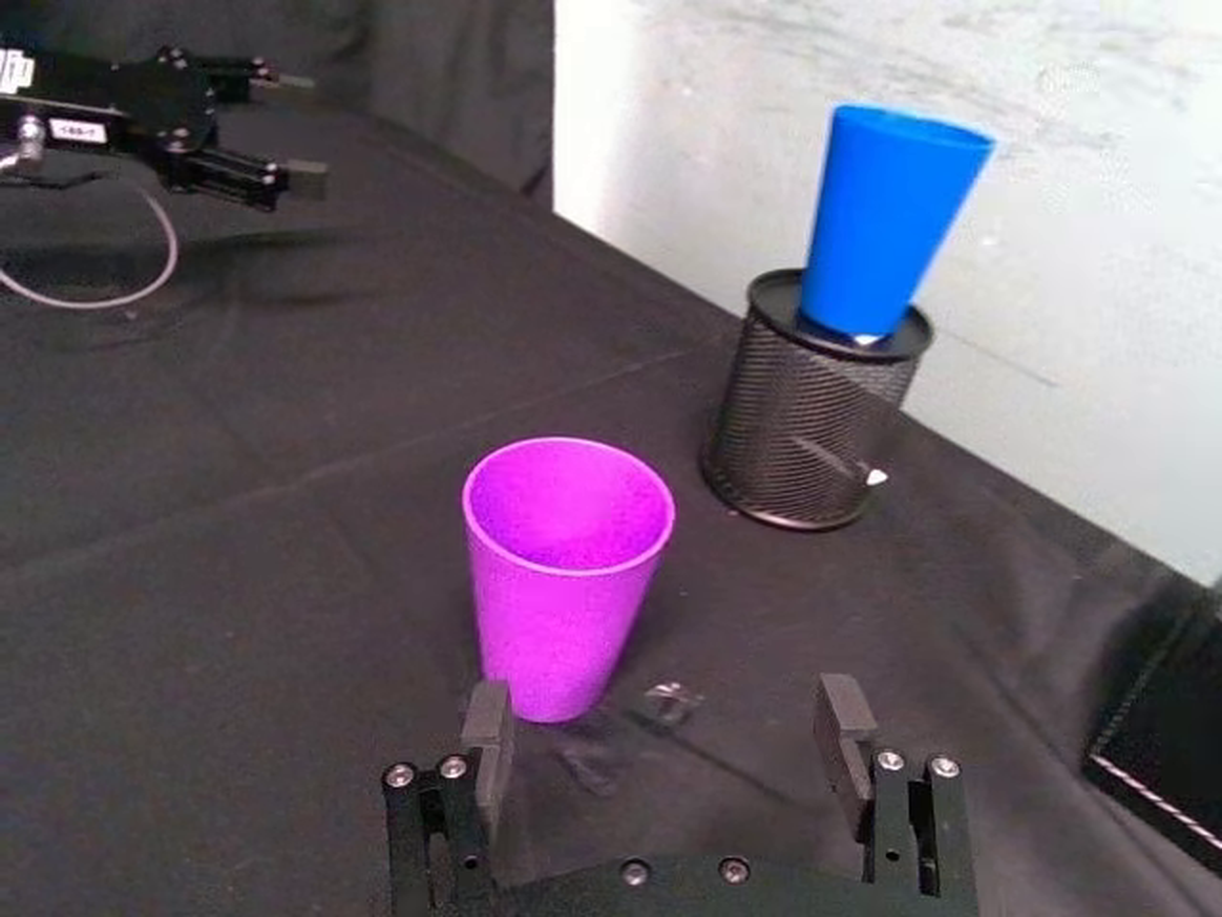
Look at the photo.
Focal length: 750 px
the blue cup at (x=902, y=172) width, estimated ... 5.0 cm.
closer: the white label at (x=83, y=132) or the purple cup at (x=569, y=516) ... The purple cup.
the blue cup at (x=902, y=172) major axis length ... 9.5 cm.
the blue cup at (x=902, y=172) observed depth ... 27.7 cm.
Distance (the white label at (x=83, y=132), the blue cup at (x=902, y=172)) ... 37.6 cm.
